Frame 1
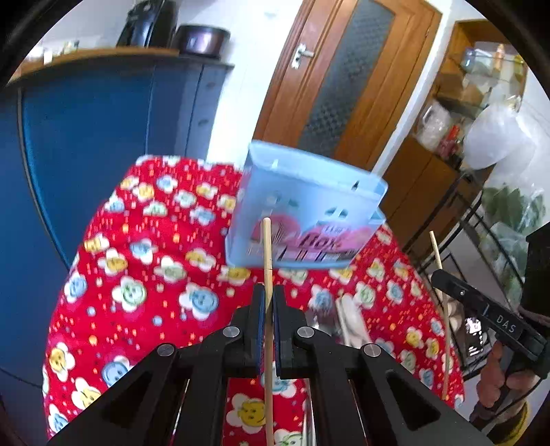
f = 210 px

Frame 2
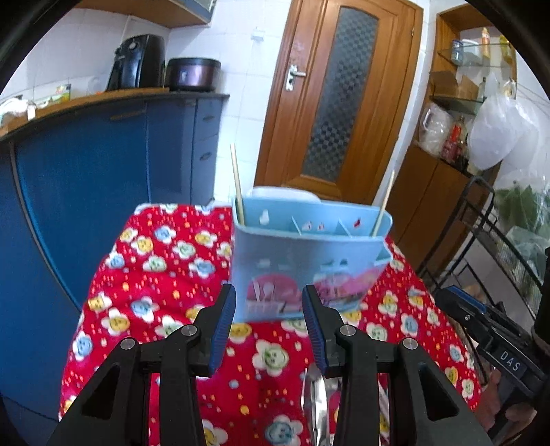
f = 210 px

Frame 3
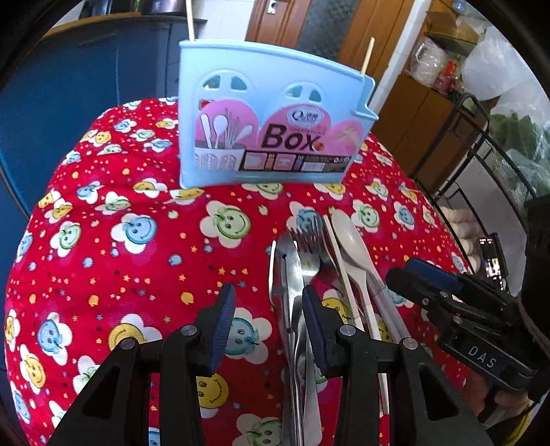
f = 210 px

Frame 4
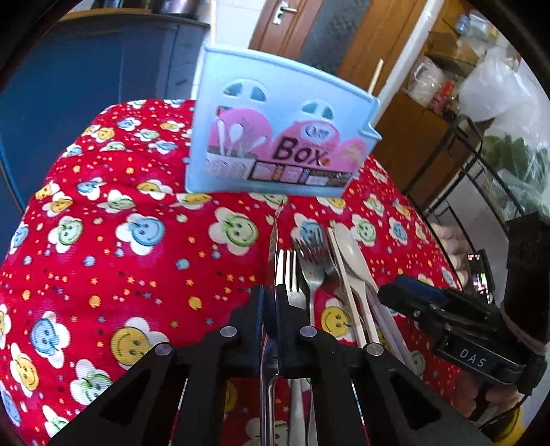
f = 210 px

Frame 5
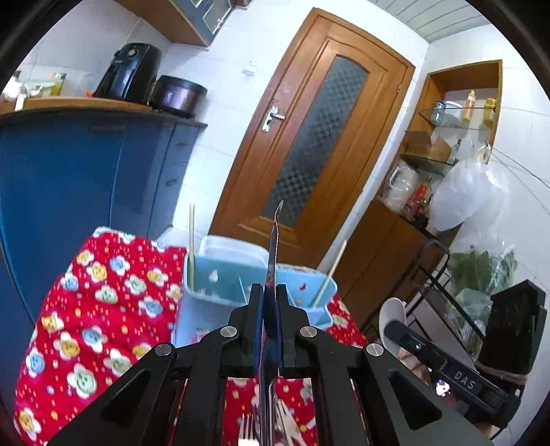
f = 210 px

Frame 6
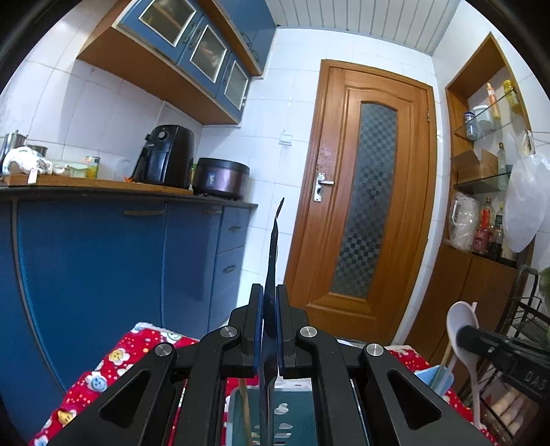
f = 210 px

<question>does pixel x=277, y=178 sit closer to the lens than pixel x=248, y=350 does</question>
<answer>No</answer>
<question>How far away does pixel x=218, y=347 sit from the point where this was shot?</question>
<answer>70 millimetres</answer>
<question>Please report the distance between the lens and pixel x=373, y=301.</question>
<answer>1208 millimetres</answer>
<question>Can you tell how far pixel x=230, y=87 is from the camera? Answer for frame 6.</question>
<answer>1039 millimetres</answer>
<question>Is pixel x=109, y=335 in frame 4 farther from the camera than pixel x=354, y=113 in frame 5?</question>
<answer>No</answer>
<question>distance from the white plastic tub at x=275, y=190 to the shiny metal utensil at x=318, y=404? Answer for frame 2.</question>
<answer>323 millimetres</answer>
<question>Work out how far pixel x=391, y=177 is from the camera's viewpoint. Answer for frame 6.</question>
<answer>1124 millimetres</answer>
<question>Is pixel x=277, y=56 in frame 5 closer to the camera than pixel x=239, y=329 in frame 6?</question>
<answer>No</answer>
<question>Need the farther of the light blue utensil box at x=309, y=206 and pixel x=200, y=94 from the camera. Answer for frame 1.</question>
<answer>Pixel x=200, y=94</answer>
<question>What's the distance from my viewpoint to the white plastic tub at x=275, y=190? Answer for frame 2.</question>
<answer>363 millimetres</answer>
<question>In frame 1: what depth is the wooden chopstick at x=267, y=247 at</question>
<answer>128 millimetres</answer>
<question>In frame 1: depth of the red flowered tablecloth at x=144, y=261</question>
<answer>220 millimetres</answer>
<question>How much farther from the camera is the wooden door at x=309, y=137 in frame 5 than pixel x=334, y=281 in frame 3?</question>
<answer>1079 millimetres</answer>
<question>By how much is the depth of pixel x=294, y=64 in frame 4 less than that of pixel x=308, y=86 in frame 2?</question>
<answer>925 millimetres</answer>
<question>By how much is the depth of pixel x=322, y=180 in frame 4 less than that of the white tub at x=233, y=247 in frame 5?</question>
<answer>159 millimetres</answer>
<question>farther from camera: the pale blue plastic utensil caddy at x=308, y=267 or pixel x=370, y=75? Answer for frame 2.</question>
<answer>Pixel x=370, y=75</answer>
